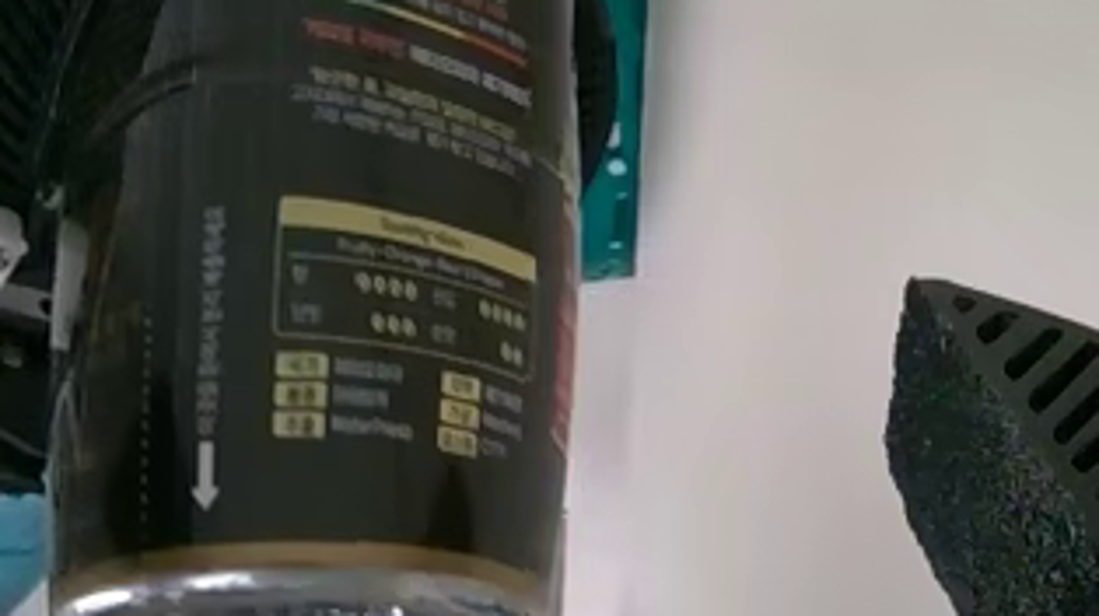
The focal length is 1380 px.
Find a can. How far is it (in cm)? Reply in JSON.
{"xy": [320, 243], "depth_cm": 15.6}
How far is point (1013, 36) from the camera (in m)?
0.41
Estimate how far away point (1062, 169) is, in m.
0.39
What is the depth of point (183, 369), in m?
0.15
